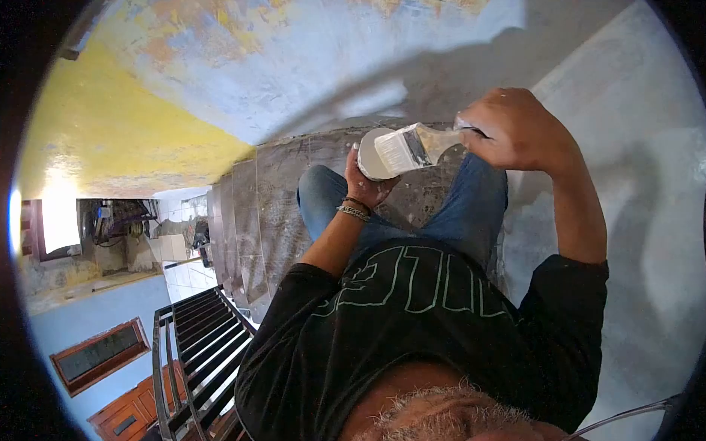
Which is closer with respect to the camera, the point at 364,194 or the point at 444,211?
the point at 364,194

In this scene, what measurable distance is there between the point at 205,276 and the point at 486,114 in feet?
9.108

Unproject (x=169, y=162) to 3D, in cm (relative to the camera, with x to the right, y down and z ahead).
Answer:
(-98.2, -30.4, 90.7)

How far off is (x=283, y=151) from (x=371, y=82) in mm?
503

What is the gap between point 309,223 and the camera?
2.044 ft

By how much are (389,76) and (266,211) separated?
0.700 metres

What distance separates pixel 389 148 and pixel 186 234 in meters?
2.820

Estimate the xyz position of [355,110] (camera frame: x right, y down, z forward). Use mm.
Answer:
(4, -367, 705)

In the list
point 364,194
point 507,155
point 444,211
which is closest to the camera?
point 507,155

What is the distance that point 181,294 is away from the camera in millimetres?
2116

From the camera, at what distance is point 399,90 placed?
57.0 cm

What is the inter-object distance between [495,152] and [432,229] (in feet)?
1.270

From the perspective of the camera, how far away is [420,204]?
0.837m

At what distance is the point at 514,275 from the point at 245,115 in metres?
1.093

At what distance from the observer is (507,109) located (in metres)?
0.152

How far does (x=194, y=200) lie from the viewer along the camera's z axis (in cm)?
219.4

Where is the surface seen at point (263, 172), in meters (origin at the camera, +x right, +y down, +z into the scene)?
(-0.383, -0.204, 0.919)

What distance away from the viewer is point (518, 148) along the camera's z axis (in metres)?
0.155

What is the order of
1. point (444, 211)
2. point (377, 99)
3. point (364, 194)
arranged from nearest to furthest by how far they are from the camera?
point (364, 194) → point (444, 211) → point (377, 99)

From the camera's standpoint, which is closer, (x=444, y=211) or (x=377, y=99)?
(x=444, y=211)

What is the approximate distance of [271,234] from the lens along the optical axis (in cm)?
91.9

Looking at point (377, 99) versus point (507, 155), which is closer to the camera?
point (507, 155)

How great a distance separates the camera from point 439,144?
0.257 meters
